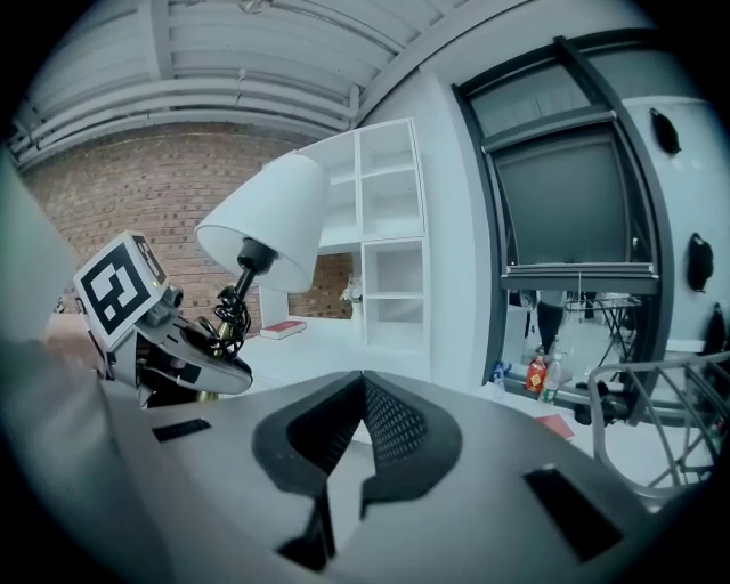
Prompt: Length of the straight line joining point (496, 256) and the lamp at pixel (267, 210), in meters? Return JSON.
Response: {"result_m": 1.056}

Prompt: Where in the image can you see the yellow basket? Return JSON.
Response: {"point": null}

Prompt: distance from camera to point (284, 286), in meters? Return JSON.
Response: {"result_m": 0.250}

